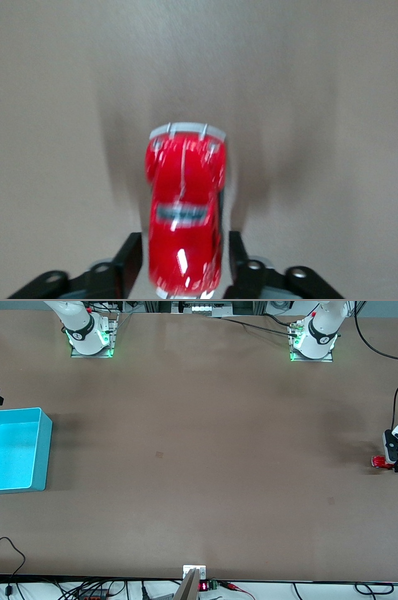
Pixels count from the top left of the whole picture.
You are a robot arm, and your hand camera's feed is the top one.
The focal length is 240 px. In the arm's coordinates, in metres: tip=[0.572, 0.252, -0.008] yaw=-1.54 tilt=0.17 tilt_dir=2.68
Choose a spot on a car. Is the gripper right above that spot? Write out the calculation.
Car: at (185, 274)
Spot straight below the gripper: (185, 243)
Error right in the picture ~ 0.005 m
Error up in the picture ~ 0.010 m (measured in the arm's xy plane; from this camera angle, the point appears below the landing spot)
Picture right, in the arm's axes = (cos(yaw), sin(yaw)) = (cos(-1.54), sin(-1.54)) = (0.031, -1.000)
Picture up, in the arm's axes = (-sin(yaw), cos(yaw)) = (1.000, 0.031)
Move = error right * picture right + error up * picture up = 0.005 * (0.031, -1.000) + 0.010 * (1.000, 0.031) = (0.010, -0.005) m
Goal = tip + move = (0.572, 0.252) + (0.010, -0.005) = (0.582, 0.247) m
Distance to move = sqrt(0.010**2 + (-0.005)**2) = 0.011 m
Lined up (within 0.02 m)? 0.011 < 0.02, so yes
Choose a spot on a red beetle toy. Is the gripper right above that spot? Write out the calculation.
Red beetle toy: at (185, 218)
Spot straight below the gripper: (185, 243)
Error right in the picture ~ 0.005 m
Error up in the picture ~ 0.038 m
Picture right, in the arm's axes = (cos(yaw), sin(yaw)) = (cos(-1.54), sin(-1.54)) = (0.031, -1.000)
Picture up, in the arm's axes = (-sin(yaw), cos(yaw)) = (1.000, 0.031)
Move = error right * picture right + error up * picture up = 0.005 * (0.031, -1.000) + 0.038 * (1.000, 0.031) = (0.038, -0.004) m
Goal = tip + move = (0.572, 0.252) + (0.038, -0.004) = (0.610, 0.248) m
Distance to move = sqrt(0.038**2 + (-0.004)**2) = 0.038 m
Lined up (within 0.02 m)? 0.038 >= 0.02, so no
